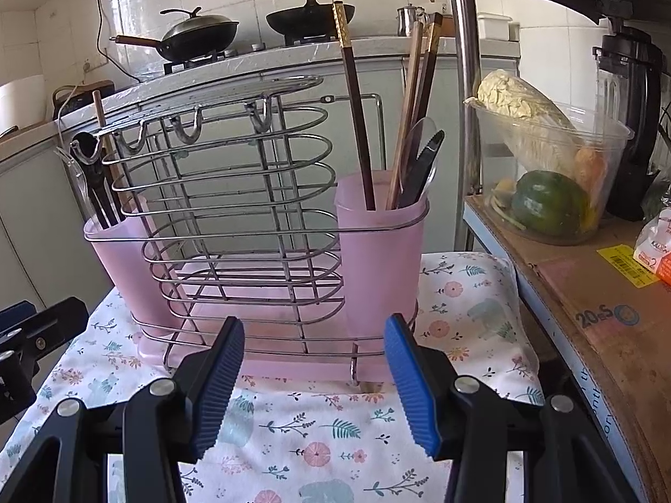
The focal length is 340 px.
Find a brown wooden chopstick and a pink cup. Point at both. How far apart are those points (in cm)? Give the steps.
Brown wooden chopstick: pixel (347, 56), depth ≈ 19.9 cm
Pink cup: pixel (380, 262), depth ≈ 20.2 cm
Offset across the image ≈ 13.6 cm
Depth offset = 20.2 - 19.9 = 0.3 cm
Total distance = √(offset across the image² + depth offset²) = √(13.6² + 0.3²) = 13.6 cm
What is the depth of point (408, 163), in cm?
20.5
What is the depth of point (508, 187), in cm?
39.9
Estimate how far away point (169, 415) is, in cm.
7.0
